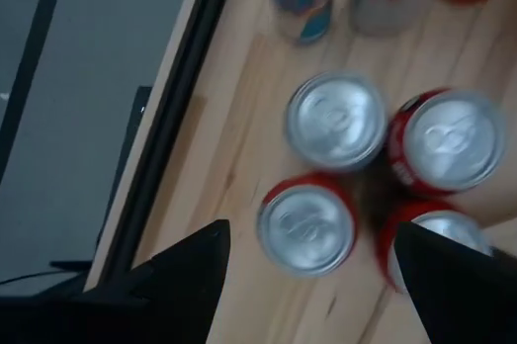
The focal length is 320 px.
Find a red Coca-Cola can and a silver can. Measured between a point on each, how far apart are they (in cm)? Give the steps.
Red Coca-Cola can: pixel (448, 136), depth ≈ 17.2 cm
Silver can: pixel (448, 222), depth ≈ 17.5 cm
Difference in the image plane ≈ 4.7 cm
Depth difference = 17.5 - 17.2 = 0.3 cm
Total distance = sqrt(difference in the image plane^2 + depth difference^2) = sqrt(4.7^2 + 0.3^2) = 4.7 cm
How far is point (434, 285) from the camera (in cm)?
8.4
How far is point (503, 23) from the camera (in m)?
0.28
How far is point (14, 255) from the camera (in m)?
1.20
